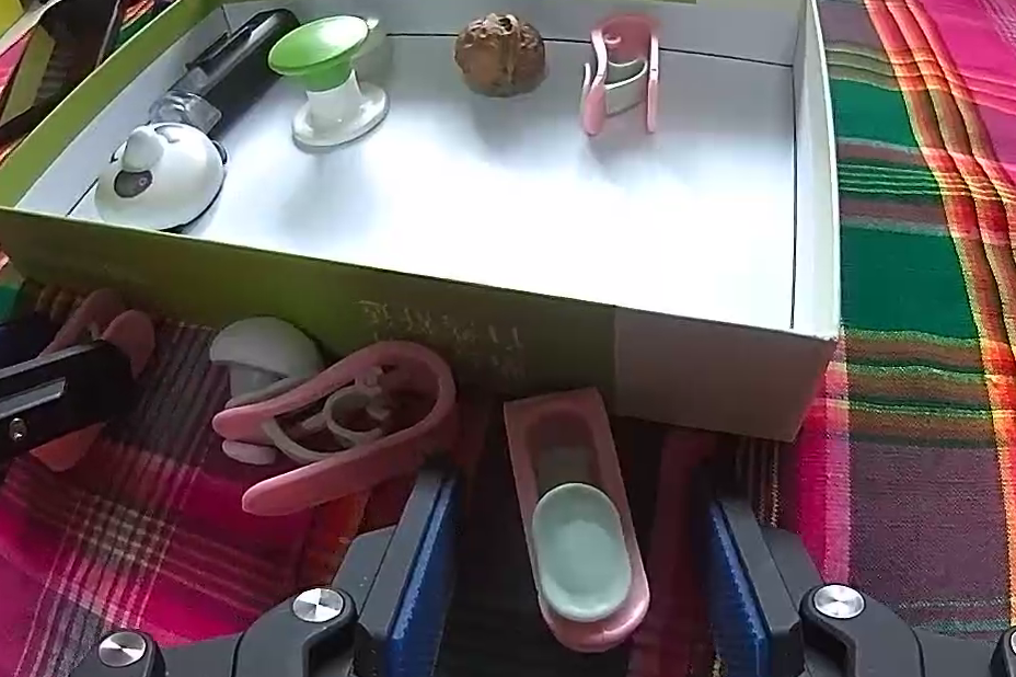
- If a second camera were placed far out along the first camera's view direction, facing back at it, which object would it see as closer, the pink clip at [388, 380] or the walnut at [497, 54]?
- the walnut
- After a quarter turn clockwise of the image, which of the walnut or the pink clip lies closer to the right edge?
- the walnut
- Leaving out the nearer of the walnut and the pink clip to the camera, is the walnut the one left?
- yes
